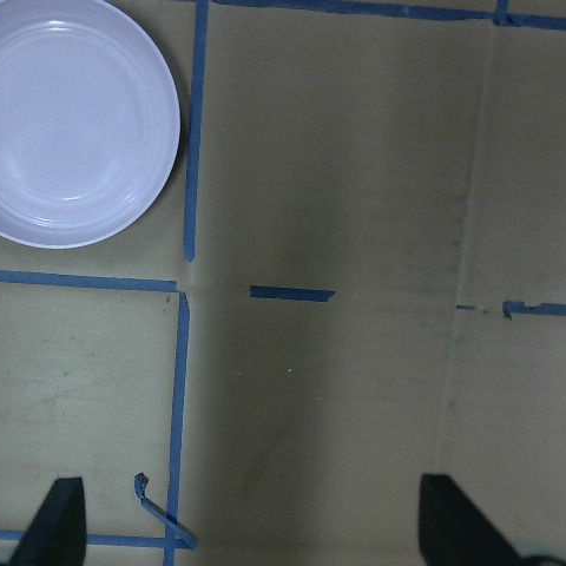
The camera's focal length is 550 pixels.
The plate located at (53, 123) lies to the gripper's left.
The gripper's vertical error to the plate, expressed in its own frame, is one hundred sixty millimetres up.
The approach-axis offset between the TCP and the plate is three hundred eight millimetres.
